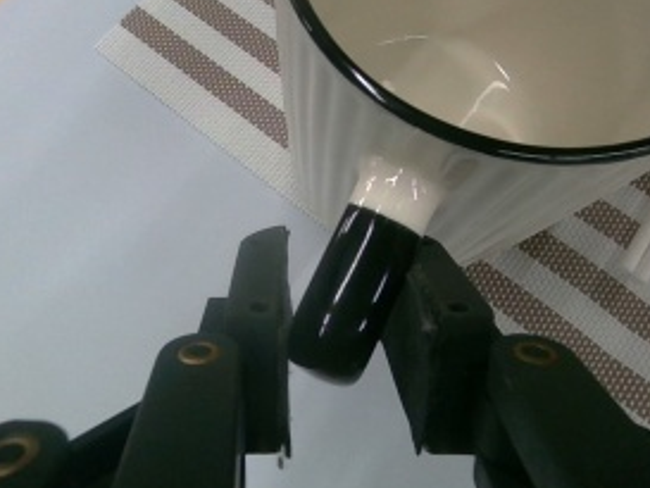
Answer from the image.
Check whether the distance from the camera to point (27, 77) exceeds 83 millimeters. Yes.
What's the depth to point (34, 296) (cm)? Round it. 18 centimeters.
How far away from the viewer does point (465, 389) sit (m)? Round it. 0.07 meters.
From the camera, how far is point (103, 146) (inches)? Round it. 8 inches.
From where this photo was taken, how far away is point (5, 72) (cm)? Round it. 20 centimeters.
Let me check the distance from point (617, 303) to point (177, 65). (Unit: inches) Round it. 7 inches.
